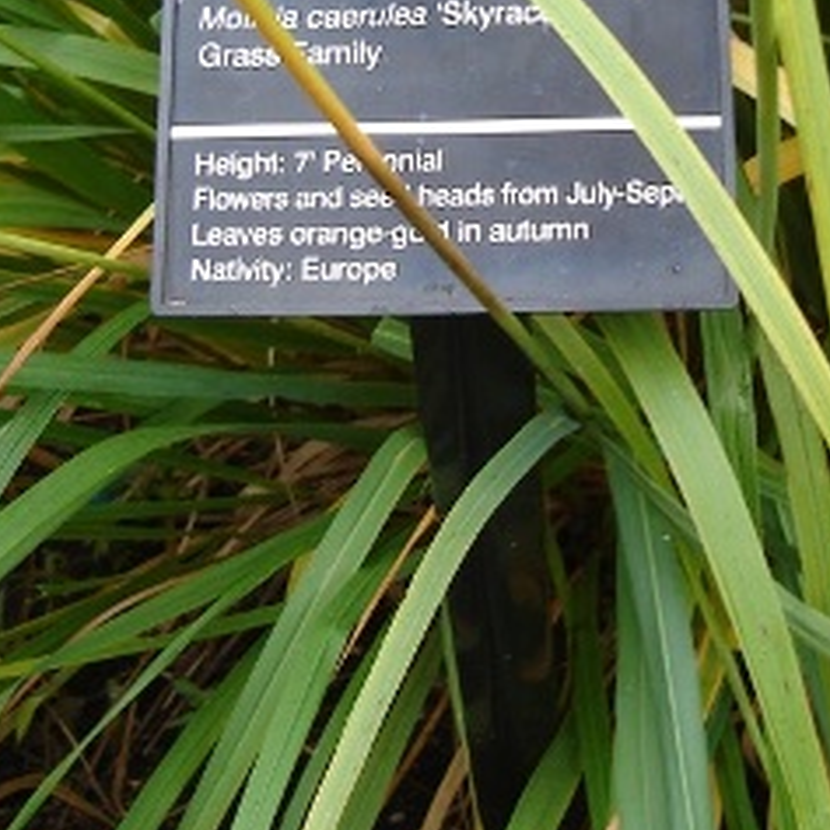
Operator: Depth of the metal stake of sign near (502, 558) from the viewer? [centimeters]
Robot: Roughly 58.7 centimeters.
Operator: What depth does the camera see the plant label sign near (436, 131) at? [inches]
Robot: Estimated at 20.5 inches.
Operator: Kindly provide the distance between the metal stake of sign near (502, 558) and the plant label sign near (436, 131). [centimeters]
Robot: Somewhere around 12.4 centimeters.
